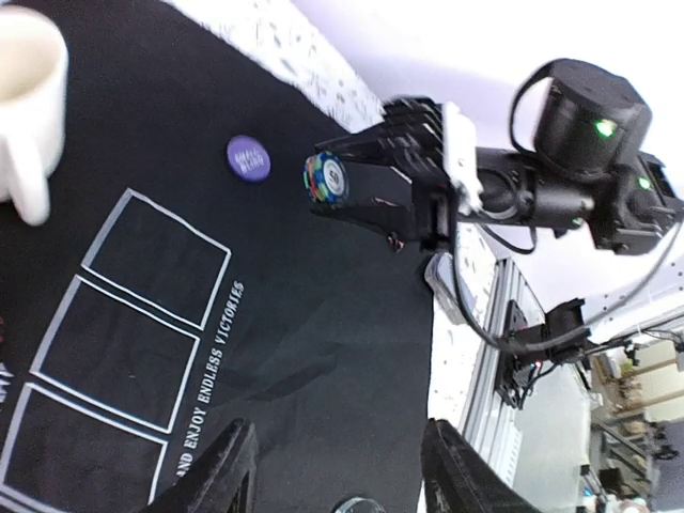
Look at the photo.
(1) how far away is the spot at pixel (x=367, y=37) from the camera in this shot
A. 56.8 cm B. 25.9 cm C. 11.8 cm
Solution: A
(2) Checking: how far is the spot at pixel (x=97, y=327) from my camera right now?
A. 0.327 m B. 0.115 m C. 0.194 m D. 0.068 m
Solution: C
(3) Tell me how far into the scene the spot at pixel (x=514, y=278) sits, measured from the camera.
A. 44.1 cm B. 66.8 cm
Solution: B
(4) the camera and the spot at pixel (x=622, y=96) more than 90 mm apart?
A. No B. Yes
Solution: B
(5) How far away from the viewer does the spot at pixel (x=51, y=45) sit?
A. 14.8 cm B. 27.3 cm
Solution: A
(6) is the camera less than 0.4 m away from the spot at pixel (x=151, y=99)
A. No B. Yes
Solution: B
